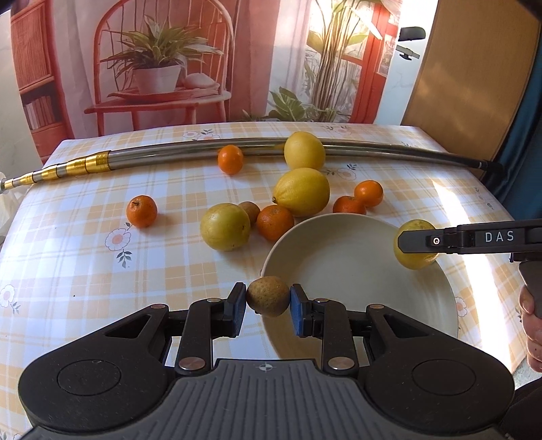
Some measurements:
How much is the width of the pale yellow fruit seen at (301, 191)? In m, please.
0.06m.
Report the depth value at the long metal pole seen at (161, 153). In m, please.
0.32m.
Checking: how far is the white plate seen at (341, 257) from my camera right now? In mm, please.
249mm.
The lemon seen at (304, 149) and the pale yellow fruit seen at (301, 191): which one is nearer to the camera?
The pale yellow fruit.
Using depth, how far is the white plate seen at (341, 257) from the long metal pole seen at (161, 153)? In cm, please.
27cm.
